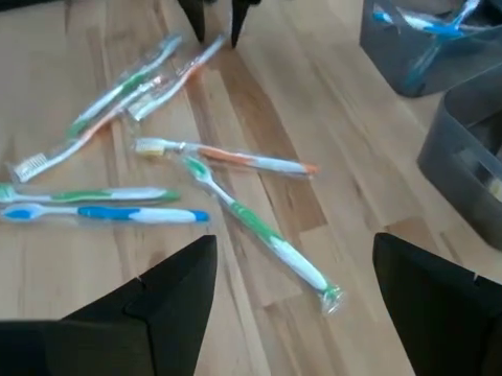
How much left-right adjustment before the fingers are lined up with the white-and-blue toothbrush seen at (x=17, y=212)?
Left: 247 mm
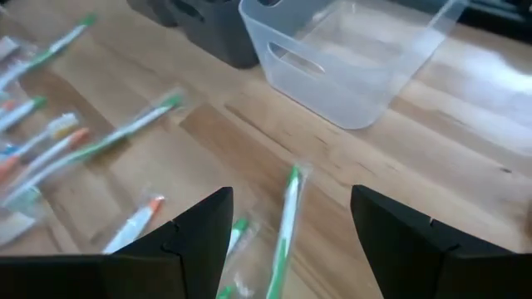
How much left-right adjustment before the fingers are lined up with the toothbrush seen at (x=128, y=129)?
Left: 154 mm
